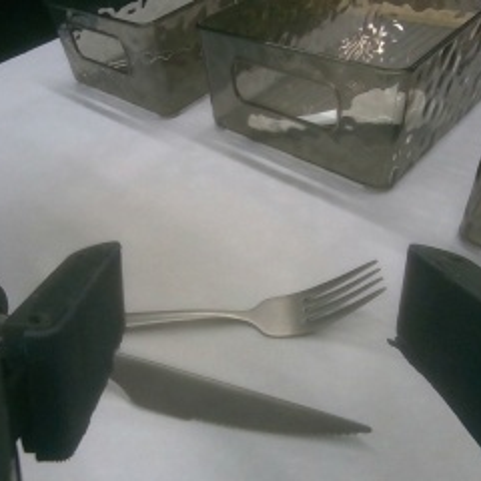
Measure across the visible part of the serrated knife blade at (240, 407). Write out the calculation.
True size ≈ 1.7 cm
Endpoints: (235, 428), (245, 389)
Size in the image = sqrt((245 - 235)^2 + (428 - 389)^2) = 40 px
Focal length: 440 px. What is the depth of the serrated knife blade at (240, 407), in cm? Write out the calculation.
Depth = focal length * true size / size in the image = 440 * 1.7 / 40 = 18.7 cm
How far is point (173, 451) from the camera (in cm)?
17.4
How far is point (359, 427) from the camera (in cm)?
17.1
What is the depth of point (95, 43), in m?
0.365
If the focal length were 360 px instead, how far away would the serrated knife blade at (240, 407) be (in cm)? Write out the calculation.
Depth = focal length * true size / size in the image = 360 * 1.7 / 40 = 15.3 cm
